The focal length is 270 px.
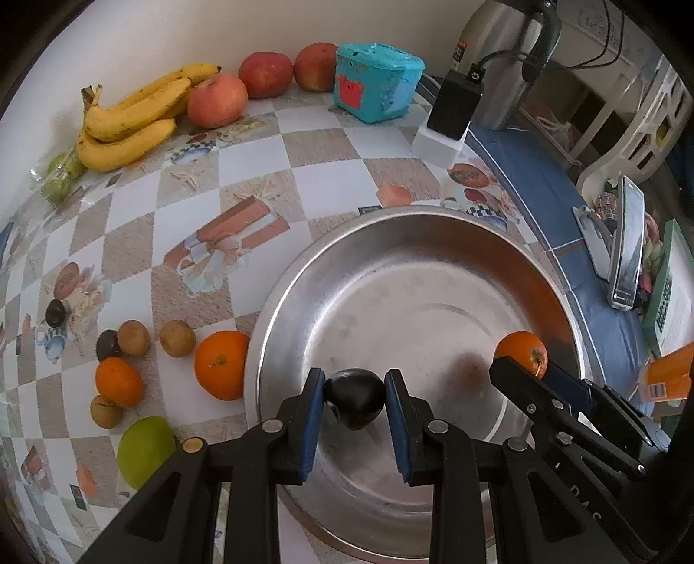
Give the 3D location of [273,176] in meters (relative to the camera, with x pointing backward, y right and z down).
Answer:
(-0.208, -0.069, -0.113)

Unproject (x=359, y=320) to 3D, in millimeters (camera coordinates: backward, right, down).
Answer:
(-174, 5, 10)

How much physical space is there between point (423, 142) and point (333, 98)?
151 millimetres

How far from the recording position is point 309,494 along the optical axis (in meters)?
0.114

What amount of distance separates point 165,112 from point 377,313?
0.332 m

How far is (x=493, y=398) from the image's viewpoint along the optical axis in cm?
16.6

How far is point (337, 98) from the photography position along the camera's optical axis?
0.248m

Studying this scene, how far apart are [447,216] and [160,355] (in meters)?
0.227

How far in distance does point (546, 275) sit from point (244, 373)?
219 mm

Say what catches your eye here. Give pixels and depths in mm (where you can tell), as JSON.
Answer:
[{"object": "teal box", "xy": [375, 89], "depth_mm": 208}, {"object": "dark round fruit", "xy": [355, 403], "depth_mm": 111}, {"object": "wide steel bowl", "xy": [434, 225], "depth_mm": 177}, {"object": "steel kettle", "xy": [499, 60]}, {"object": "green fruit", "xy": [145, 449], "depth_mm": 102}]

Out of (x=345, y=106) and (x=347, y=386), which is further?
(x=345, y=106)

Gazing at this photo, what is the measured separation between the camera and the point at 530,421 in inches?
6.31

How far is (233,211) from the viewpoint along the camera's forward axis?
0.192 metres

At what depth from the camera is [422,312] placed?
182 millimetres

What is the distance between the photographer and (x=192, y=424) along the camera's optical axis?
0.139 meters

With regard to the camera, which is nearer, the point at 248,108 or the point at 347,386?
the point at 347,386

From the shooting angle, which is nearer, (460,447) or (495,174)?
(460,447)

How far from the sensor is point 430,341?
17.6 centimetres
